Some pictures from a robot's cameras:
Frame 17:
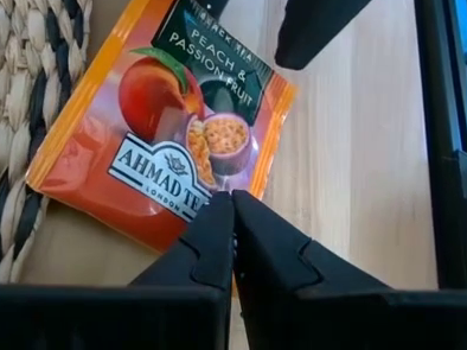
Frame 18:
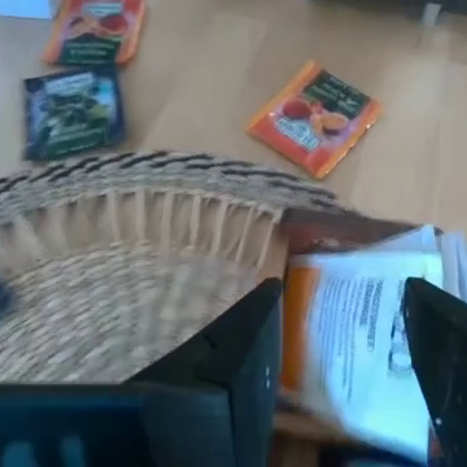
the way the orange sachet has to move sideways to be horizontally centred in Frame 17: right.
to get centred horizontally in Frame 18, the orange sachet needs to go left.
